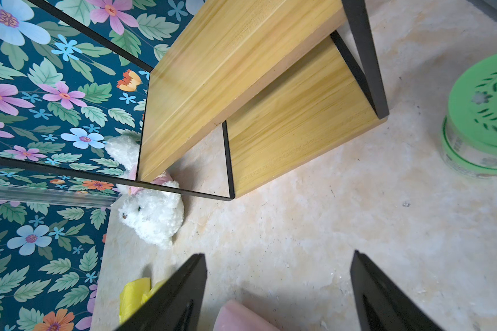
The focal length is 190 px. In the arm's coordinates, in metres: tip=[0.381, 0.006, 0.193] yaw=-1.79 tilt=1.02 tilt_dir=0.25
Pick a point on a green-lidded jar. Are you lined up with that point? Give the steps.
Green-lidded jar: at (492, 128)
Where the gripper would land if it went straight down: (368, 252)
Error right in the picture ~ 0.109 m
Error up in the picture ~ 0.076 m
Picture right, in the arm's axes = (cos(yaw), sin(yaw)) = (cos(-1.79), sin(-1.79)) = (-0.217, -0.976)
Picture up, in the arm's axes = (-sin(yaw), cos(yaw)) = (0.976, -0.217)
Move = error right * picture right + error up * picture up = 0.109 * (-0.217, -0.976) + 0.076 * (0.976, -0.217) = (0.051, -0.123) m
Goal = tip + move = (0.381, 0.006) + (0.051, -0.123) = (0.432, -0.117) m
Distance to move = sqrt(0.051**2 + (-0.123)**2) = 0.133 m
Lined up (within 0.02 m)? 0.133 >= 0.02, so no
